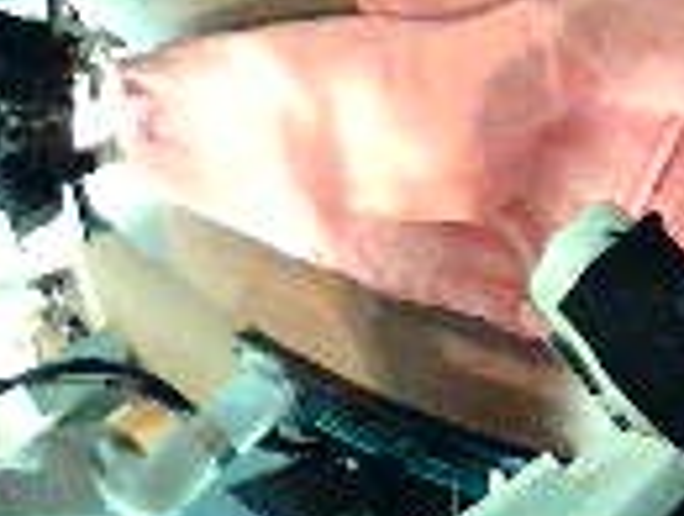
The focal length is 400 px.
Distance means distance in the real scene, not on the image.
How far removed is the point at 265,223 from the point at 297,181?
3.18 inches

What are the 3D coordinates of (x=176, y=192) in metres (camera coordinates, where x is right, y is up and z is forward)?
(-0.188, 0.063, 0.452)

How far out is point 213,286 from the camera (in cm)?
55.6

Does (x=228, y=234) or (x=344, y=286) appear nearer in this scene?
(x=344, y=286)

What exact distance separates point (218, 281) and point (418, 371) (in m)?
0.291

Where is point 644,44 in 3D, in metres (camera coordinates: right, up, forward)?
(0.090, 0.059, 0.083)

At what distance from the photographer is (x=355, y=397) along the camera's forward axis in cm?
56.8

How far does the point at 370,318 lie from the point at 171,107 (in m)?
0.292

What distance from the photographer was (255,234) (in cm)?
39.4

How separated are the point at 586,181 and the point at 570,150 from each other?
0.016 metres

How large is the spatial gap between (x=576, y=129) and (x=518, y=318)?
0.416 feet

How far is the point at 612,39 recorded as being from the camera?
0.301ft

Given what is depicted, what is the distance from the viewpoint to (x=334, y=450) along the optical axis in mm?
706

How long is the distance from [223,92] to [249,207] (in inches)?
4.36

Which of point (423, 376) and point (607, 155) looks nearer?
point (607, 155)

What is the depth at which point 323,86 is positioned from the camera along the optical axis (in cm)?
22.7

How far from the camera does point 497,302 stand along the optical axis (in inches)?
9.20

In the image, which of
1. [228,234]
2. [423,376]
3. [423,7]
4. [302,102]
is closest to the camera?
[423,7]

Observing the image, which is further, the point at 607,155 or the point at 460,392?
the point at 460,392

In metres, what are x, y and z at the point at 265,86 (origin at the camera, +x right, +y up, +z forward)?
(-0.058, 0.113, 0.264)

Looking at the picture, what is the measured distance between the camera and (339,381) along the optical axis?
0.595 metres

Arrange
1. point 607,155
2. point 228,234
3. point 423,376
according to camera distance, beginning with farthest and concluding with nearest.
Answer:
point 228,234, point 423,376, point 607,155

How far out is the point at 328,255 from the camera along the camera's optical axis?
12.43 inches
